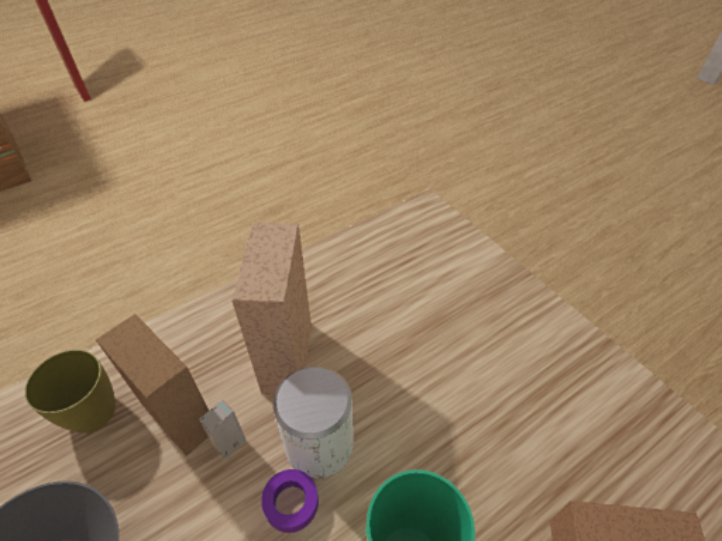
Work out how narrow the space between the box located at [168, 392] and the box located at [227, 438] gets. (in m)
0.014 metres
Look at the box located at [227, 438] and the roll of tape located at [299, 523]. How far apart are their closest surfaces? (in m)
0.057 metres
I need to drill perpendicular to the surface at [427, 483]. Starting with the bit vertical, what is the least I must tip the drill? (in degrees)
89 degrees
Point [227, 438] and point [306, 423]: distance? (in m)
0.118 metres
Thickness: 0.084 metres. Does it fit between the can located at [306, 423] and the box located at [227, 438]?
no
